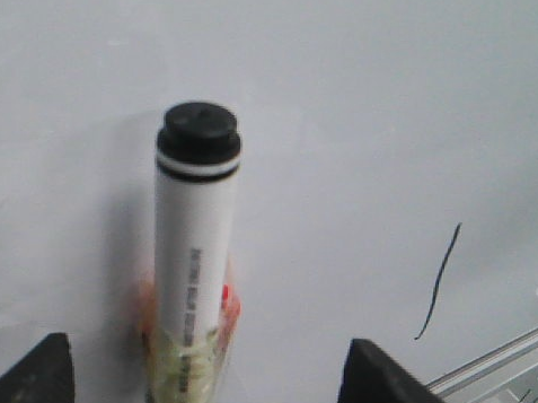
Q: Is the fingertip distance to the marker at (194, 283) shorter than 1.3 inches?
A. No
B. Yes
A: B
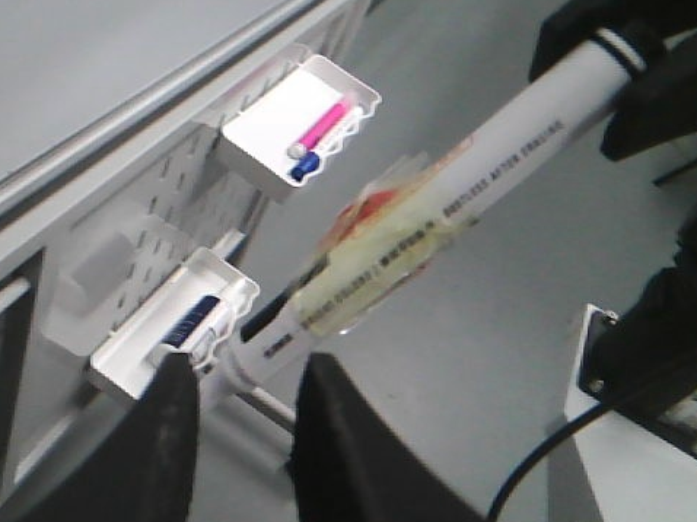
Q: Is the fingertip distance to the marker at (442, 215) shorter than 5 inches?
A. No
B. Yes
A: B
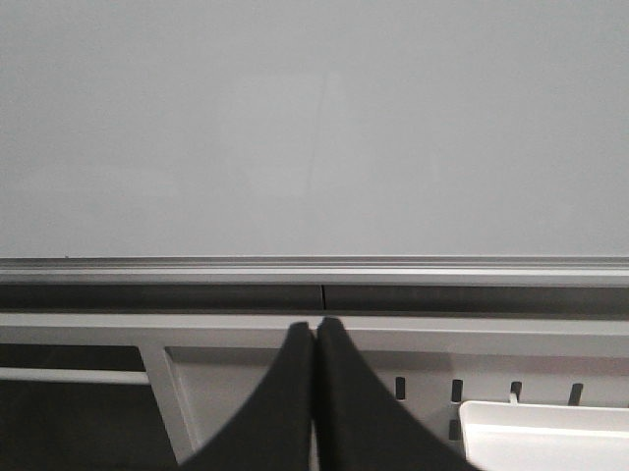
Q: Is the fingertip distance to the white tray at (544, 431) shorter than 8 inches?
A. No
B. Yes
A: A
